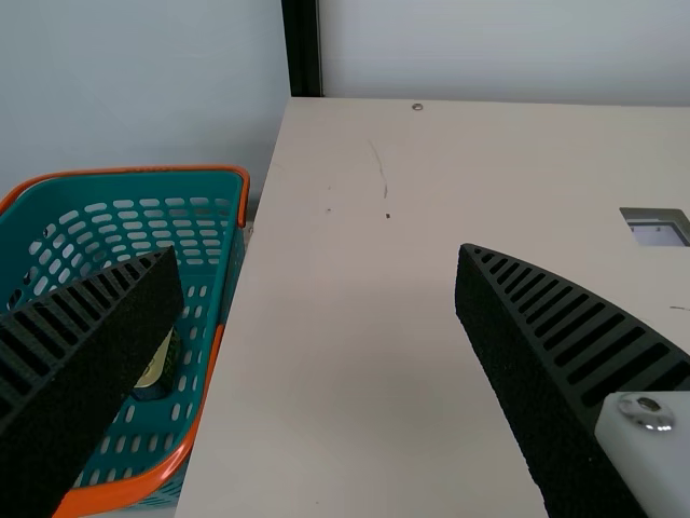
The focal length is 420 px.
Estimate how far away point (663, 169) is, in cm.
45.6
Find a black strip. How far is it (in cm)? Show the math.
Position in the image: (309, 65)
Edge pixels: (286, 49), (319, 47)
Size in the image = √((319 − 286)² + (49 − 47)²) = 33 px
Physical size ≈ 3.9 cm
Distance from the camera = focal length × physical size ÷ size in the image = 420 × 3.9 ÷ 33 = 49.6 cm
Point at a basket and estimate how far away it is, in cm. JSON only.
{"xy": [70, 223], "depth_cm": 53.7}
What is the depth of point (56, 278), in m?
0.51
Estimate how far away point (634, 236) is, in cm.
39.2
